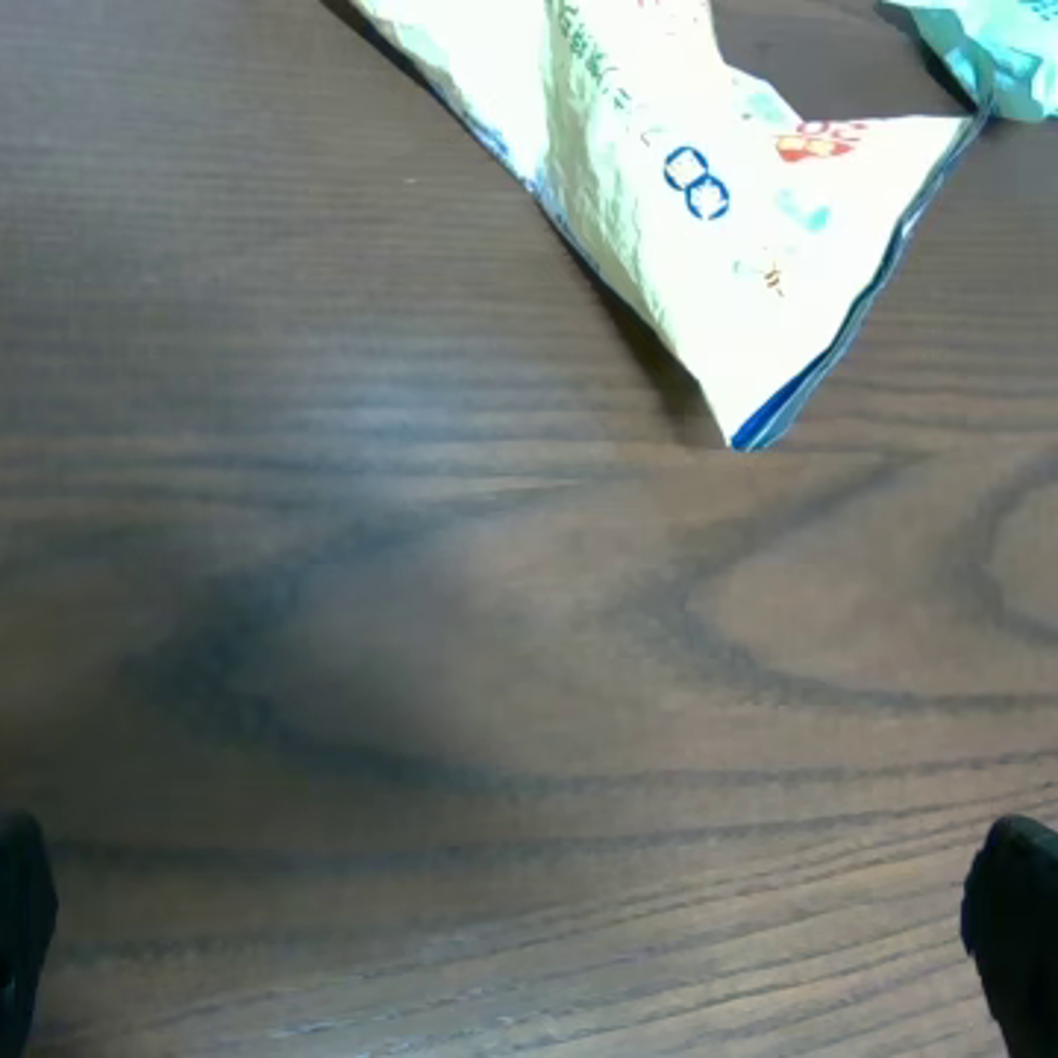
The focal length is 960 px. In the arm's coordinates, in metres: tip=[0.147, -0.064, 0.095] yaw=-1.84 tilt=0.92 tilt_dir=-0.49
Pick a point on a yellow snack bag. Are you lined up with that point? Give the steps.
Yellow snack bag: pixel (689, 177)
Going straight down, the gripper lands at: (351, 920)
Offset right in the image: about 0.061 m
Offset up in the image: about 0.160 m
Image right, in the arm's axes = (cos(yaw), sin(yaw)) = (cos(-1.84), sin(-1.84)) = (-0.266, -0.964)
Image up, in the arm's axes = (-sin(yaw), cos(yaw)) = (0.964, -0.266)
Move = offset right * image right + offset up * image up = 0.061 * (-0.266, -0.964) + 0.160 * (0.964, -0.266) = (0.138, -0.101) m
Goal = tip + move = (0.147, -0.064) + (0.138, -0.101) = (0.285, -0.165) m
Distance to move = sqrt(0.138^2 + (-0.101)^2) = 0.171 m
Lined up (within 0.02 m)? 0.171 >= 0.02, so no
